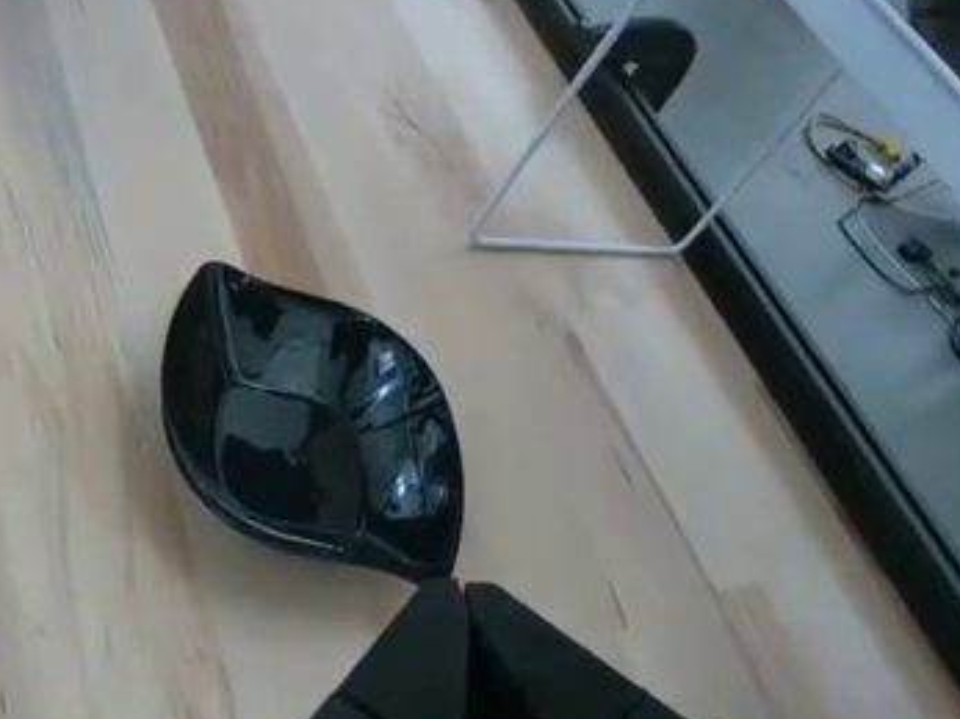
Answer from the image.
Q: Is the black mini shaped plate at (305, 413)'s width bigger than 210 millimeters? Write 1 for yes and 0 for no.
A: 0
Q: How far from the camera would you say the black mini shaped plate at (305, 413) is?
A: around 246 millimeters
